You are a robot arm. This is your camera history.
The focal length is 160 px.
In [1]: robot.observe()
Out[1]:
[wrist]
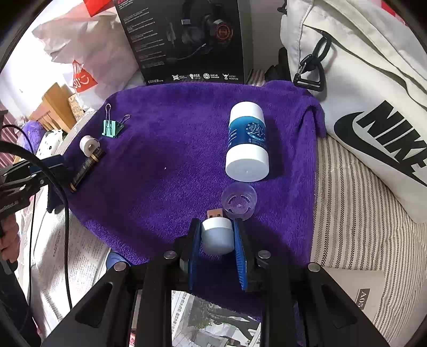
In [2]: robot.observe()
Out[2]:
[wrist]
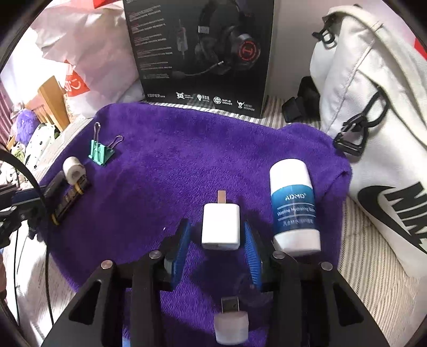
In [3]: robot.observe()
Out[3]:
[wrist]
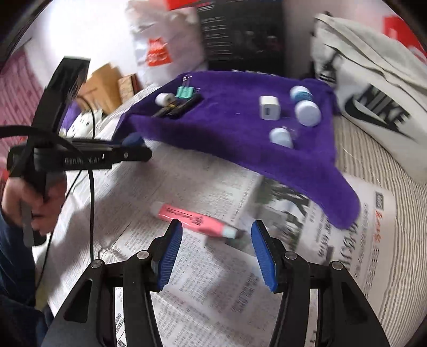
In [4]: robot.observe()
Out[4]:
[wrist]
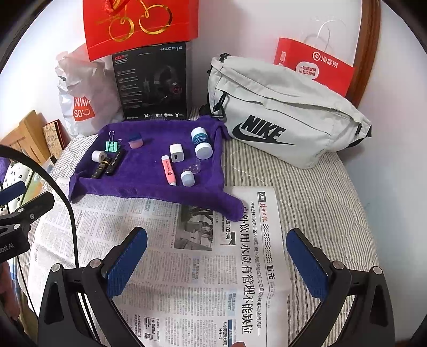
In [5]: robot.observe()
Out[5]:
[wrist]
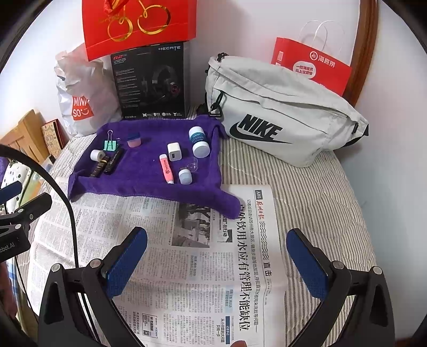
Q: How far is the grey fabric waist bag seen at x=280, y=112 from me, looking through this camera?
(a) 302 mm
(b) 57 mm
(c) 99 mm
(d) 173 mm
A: (a) 302 mm
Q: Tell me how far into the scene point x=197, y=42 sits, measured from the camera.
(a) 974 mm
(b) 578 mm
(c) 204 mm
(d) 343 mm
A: (d) 343 mm
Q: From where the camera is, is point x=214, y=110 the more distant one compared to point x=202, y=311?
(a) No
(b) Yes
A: (b) Yes
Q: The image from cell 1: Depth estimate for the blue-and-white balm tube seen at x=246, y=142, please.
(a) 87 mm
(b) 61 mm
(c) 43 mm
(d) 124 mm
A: (d) 124 mm
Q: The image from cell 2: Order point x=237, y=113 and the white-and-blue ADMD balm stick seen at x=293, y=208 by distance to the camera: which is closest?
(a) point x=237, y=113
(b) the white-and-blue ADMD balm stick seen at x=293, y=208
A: (b) the white-and-blue ADMD balm stick seen at x=293, y=208
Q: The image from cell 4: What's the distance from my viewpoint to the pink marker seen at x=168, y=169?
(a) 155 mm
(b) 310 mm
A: (b) 310 mm
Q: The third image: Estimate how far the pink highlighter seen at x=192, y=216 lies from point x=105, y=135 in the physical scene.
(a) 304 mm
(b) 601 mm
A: (a) 304 mm
